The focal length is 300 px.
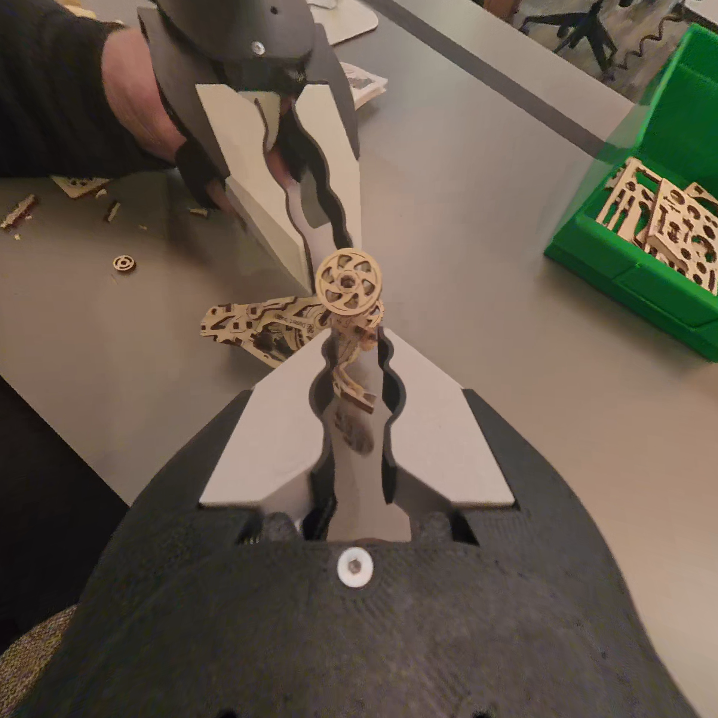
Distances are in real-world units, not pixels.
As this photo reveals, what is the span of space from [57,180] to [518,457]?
1.141 feet

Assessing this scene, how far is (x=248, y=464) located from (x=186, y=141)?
0.170 m

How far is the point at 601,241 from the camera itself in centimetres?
24.1

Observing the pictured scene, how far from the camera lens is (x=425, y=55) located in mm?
395

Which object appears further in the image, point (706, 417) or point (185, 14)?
point (706, 417)

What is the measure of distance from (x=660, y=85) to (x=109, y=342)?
1.505 ft

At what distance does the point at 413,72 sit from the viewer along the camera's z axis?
375mm

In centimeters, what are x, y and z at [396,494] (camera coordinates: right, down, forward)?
(0.9, 3.3, 7.4)

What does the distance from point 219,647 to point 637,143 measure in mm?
320

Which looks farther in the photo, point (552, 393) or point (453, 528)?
point (552, 393)

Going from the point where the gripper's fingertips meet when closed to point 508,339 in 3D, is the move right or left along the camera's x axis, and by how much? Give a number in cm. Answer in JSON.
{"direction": "right", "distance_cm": 12.3}

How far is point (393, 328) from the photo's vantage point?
0.236 m

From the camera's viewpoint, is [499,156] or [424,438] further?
[499,156]

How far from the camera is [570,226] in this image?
24.7cm

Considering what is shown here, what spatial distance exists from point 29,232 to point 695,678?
517 millimetres

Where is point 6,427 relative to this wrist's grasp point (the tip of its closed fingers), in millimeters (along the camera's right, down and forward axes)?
(-205, 55, 23)

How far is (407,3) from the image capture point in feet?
1.443

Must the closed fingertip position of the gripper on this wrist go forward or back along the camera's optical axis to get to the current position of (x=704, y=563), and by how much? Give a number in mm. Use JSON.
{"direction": "forward", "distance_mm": 54}

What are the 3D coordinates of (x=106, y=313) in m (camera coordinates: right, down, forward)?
(-0.169, -0.030, 0.201)

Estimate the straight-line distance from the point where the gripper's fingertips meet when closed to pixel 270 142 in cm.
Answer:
12.8

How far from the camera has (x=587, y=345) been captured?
0.262 m

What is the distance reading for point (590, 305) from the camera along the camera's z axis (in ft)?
0.918

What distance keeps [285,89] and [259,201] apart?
71mm

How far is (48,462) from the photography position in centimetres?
17.9

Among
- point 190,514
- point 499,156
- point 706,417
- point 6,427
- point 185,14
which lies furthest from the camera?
point 499,156

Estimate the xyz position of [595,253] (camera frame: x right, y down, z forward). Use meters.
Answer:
(0.197, -0.088, 0.252)

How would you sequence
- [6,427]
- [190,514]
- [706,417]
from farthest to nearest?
[706,417] → [6,427] → [190,514]
